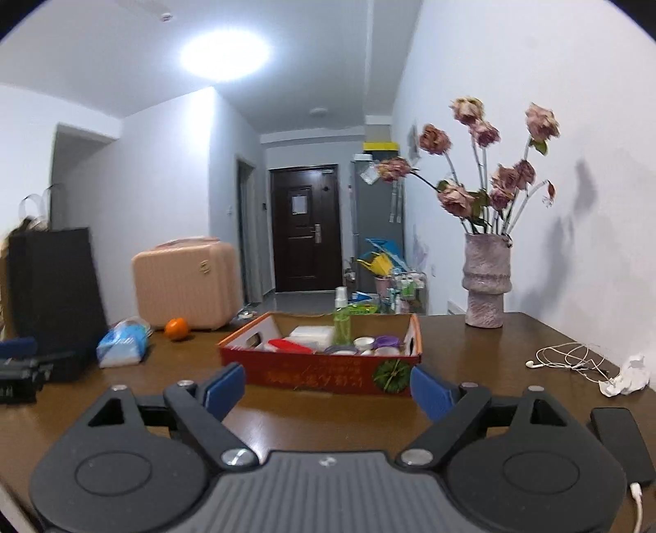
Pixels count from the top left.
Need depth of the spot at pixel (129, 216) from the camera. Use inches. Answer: 112.1
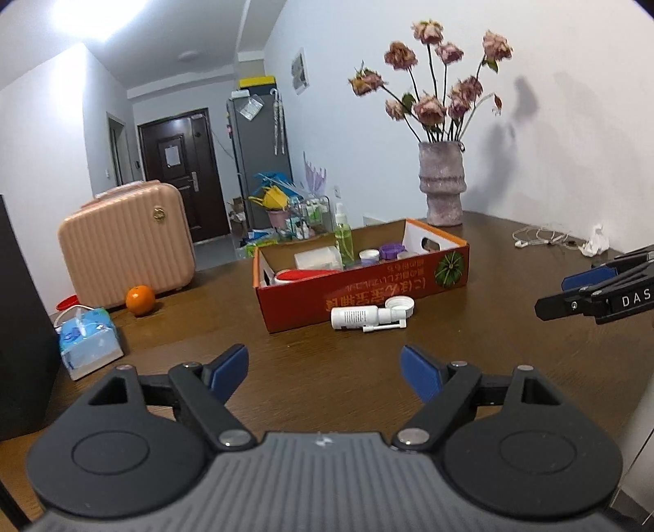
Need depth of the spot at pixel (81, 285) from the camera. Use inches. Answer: 20.1
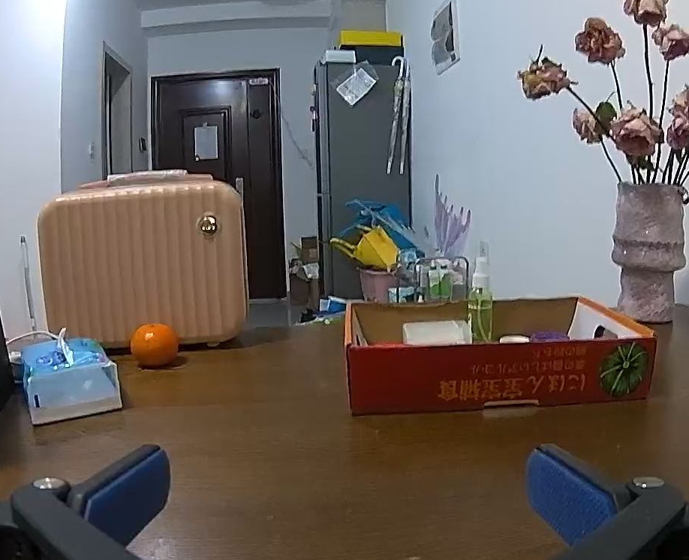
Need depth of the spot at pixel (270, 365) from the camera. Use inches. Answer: 27.6
